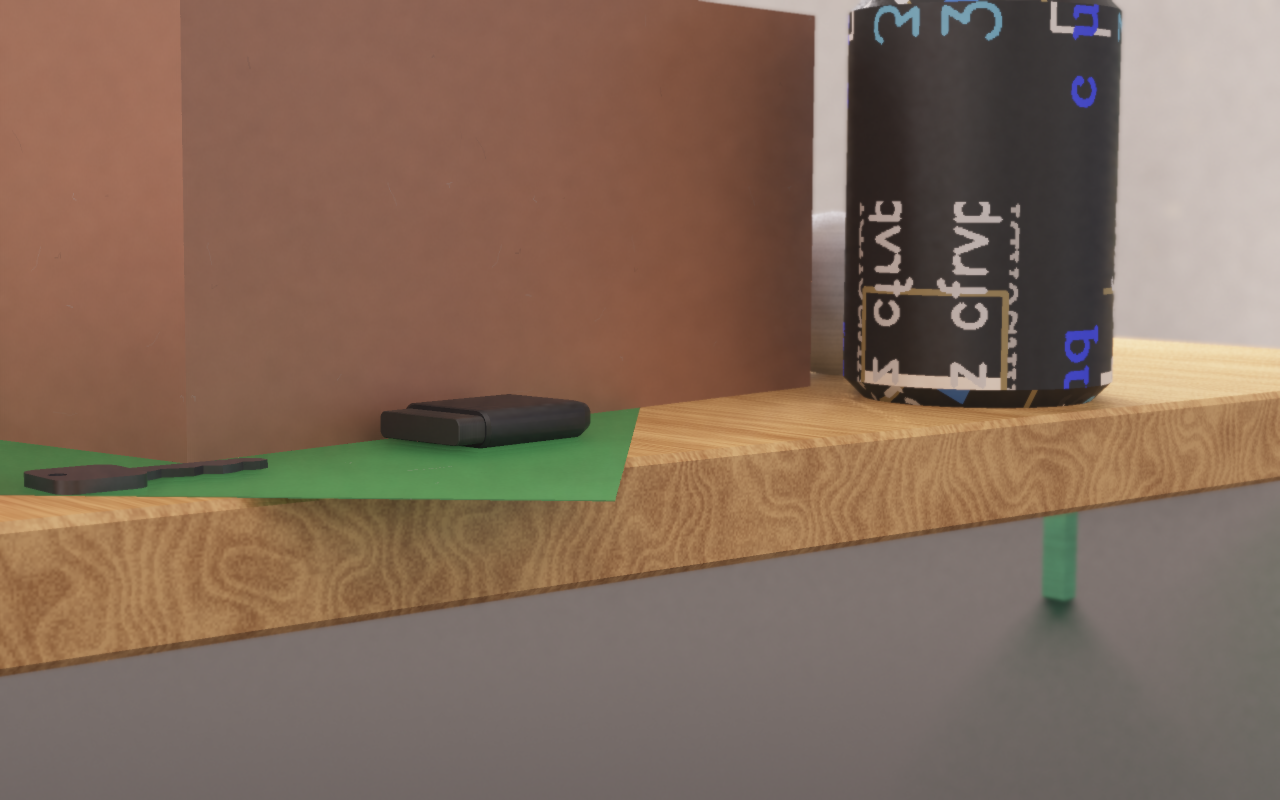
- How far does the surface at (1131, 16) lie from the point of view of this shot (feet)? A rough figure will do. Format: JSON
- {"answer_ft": 17}
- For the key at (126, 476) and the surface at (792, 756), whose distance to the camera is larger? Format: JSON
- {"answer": "surface at (792, 756)"}
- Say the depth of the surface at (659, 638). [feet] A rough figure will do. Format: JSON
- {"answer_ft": 11}
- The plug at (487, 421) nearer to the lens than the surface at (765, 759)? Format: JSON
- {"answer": true}
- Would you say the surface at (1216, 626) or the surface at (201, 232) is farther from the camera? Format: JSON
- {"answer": "surface at (1216, 626)"}
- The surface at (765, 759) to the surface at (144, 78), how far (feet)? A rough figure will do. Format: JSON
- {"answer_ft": 8}
